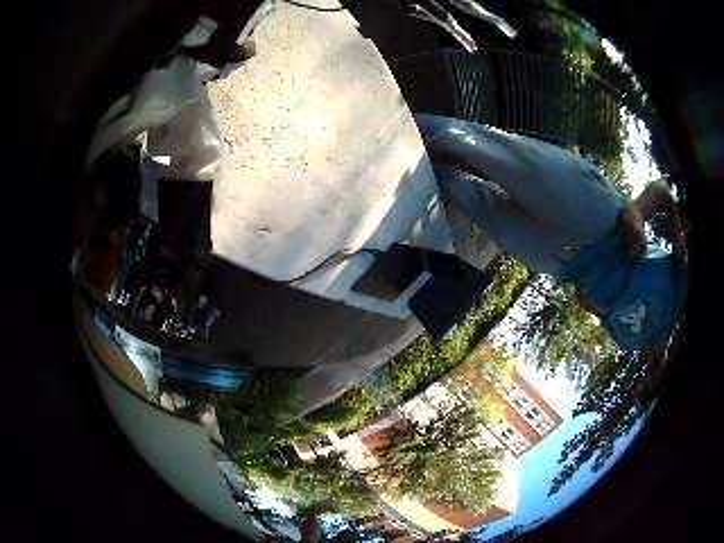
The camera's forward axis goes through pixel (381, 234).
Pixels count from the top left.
Does the point at 261,216 lie farther from the camera than the point at 295,220? No.
How far away does the point at 385,236 sit from the point where this was shot? 58.1 centimetres from the camera.
Compared with the point at 295,385, is the point at 329,197 closer to the camera? Yes.
Please tell me the depth of the point at 401,218 as seen from the camera. Estimated at 57.8 centimetres.
